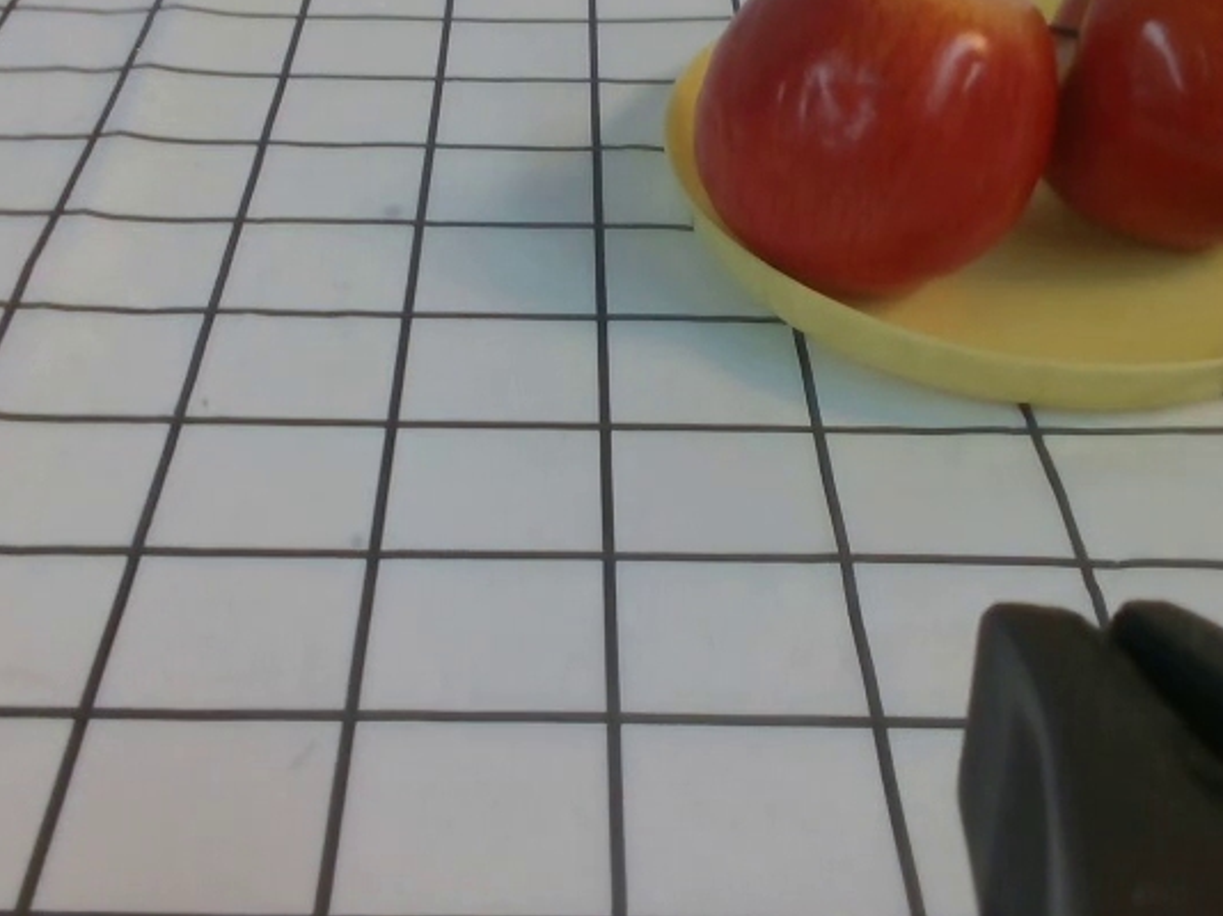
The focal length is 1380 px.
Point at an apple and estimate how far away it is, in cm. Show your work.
Position in the image: (876, 108)
Edge pixels: (720, 37), (1029, 191)
Apparent size = √((1029 − 720)² + (191 − 37)²) = 345 px
Actual size ≈ 7.9 cm
Depth = focal length × actual size / apparent size = 1380 × 7.9 / 345 = 31.6 cm
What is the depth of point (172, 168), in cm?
39.4
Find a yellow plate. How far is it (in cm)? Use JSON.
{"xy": [1075, 317], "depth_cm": 33.9}
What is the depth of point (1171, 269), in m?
0.35
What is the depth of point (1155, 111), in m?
0.31
